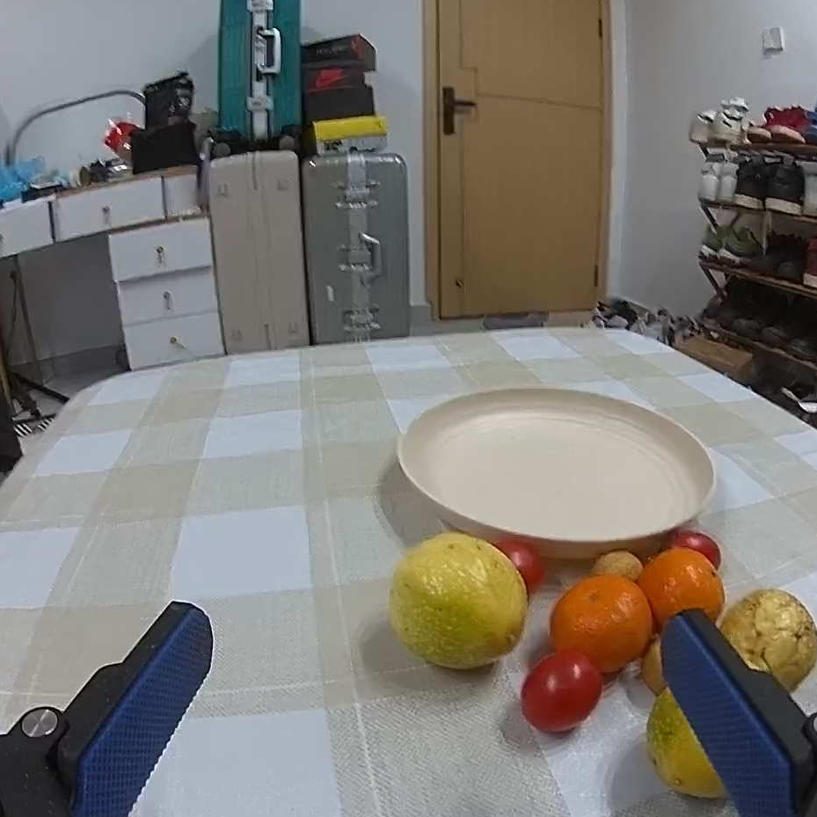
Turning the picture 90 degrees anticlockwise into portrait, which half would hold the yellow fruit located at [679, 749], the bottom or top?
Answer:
top
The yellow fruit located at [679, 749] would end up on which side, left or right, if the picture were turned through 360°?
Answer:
right
